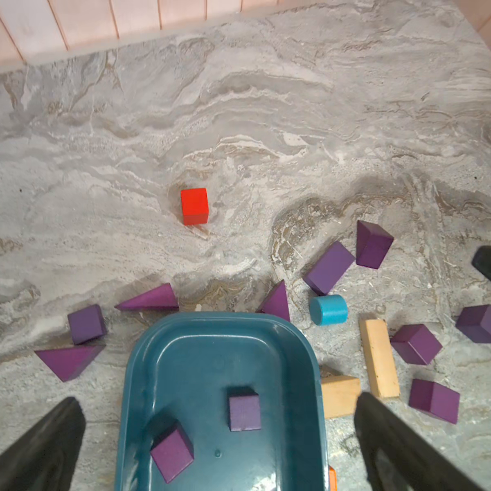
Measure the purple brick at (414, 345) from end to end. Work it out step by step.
Real size ≈ 3.9 cm
Edge pixels: (401, 357), (430, 332)
Size in the image = √((430 − 401)² + (357 − 332)²) = 38 px
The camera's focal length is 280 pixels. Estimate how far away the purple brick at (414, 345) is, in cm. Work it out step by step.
Distance from the camera = focal length × real size / size in the image = 280 × 3.9 / 38 = 28.7 cm
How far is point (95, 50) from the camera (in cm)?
38.0
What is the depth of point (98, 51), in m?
0.380
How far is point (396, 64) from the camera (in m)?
0.431
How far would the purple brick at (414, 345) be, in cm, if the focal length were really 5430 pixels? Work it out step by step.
Distance from the camera = focal length × real size / size in the image = 5430 × 3.9 / 38 = 557.3 cm
